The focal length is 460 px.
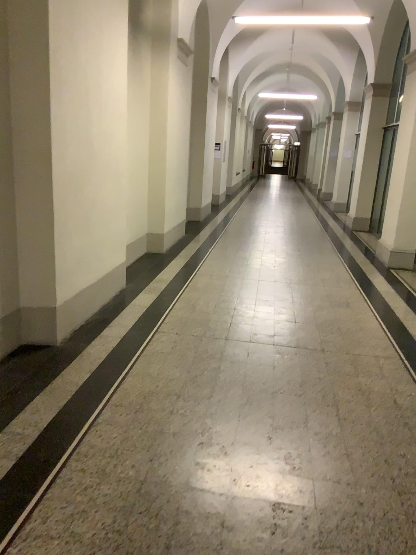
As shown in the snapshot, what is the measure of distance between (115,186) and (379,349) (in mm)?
2945

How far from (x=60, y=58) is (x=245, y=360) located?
2.58m

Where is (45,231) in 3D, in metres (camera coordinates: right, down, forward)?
(-1.17, -0.29, 3.34)

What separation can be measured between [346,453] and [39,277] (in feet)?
7.84

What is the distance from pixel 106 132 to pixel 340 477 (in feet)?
11.3

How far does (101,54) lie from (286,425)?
3334mm

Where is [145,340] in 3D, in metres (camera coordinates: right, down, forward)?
(-0.51, 0.56, 3.78)

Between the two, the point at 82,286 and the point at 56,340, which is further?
the point at 82,286

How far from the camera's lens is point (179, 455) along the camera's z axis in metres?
2.38

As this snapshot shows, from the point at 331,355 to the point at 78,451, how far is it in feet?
7.06

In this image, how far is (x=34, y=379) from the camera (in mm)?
3029

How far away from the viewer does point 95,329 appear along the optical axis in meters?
3.94

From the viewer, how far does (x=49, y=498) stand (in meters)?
2.03

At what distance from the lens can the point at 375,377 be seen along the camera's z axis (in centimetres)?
338

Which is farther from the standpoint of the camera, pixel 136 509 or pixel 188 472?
pixel 188 472

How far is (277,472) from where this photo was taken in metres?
2.29

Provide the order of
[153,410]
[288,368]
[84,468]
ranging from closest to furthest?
[84,468], [153,410], [288,368]

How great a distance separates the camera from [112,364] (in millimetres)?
3336

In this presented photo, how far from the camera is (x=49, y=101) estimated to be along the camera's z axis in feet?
10.5

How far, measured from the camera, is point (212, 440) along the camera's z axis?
8.27 ft

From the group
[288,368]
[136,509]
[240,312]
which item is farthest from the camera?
[240,312]

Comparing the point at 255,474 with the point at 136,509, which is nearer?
the point at 136,509

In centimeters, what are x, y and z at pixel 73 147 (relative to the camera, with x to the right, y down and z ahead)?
(-105, -97, 363)
